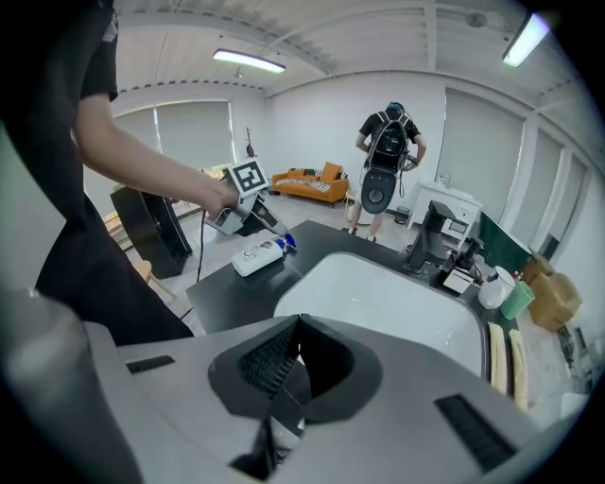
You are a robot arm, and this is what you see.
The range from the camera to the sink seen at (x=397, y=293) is 32.0 cm.
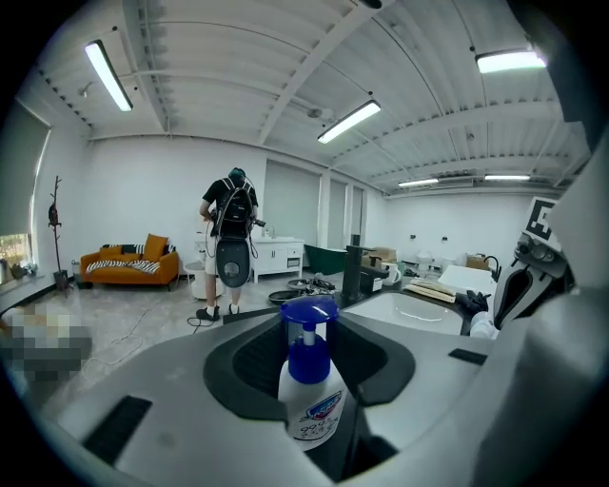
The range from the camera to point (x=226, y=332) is 7.1 cm.
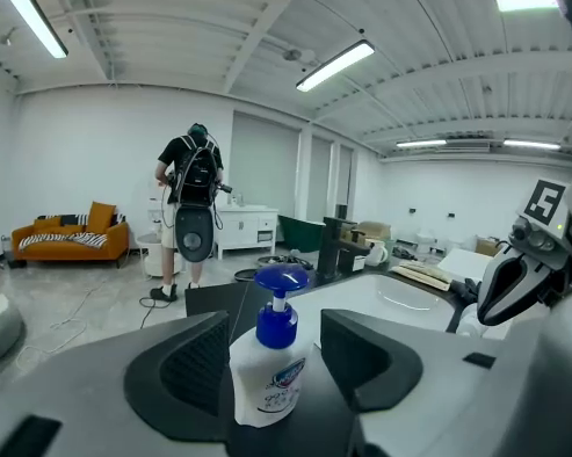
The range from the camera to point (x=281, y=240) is 351.8 cm.
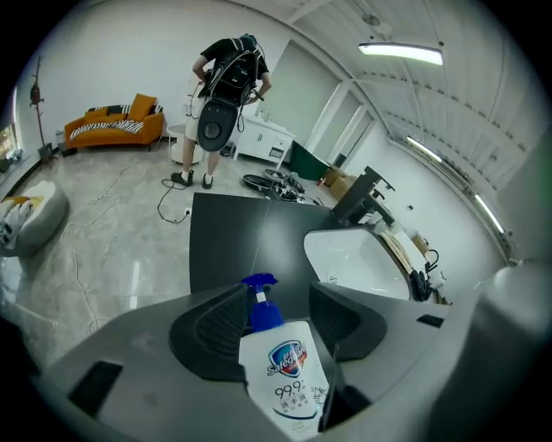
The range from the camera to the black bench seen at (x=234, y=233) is 19.4 cm.
